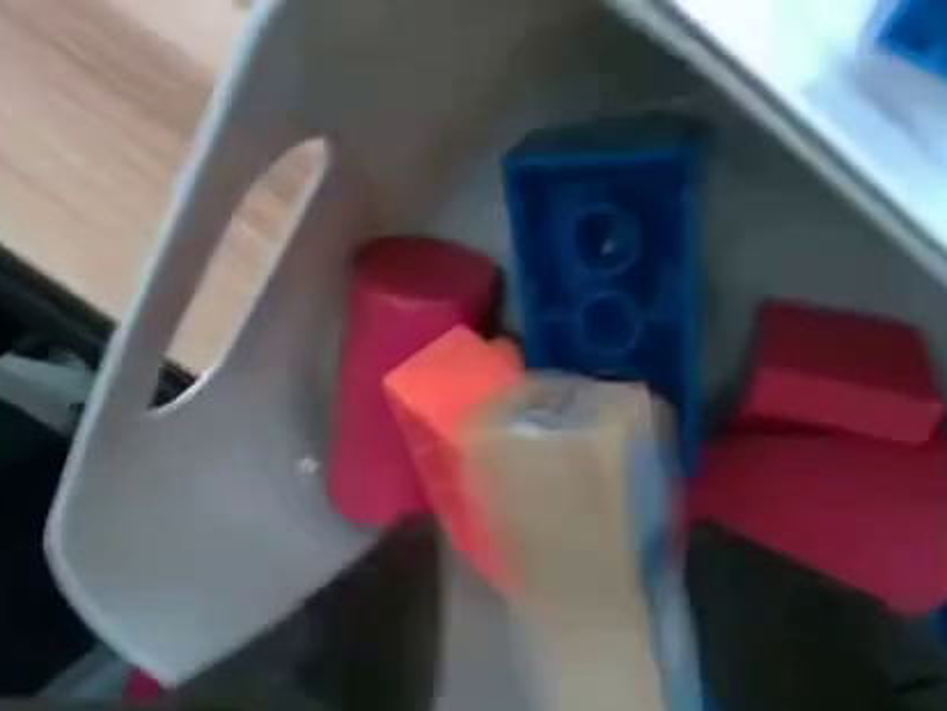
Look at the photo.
Prompt: What's the depth of the red block located at (842, 379) in this frame? Reply in plain English.
Response: I'd say 12.9 cm.

Prompt: Hey, how wide's the red block located at (842, 379)? Reply in plain English.
Response: 3.0 cm wide.

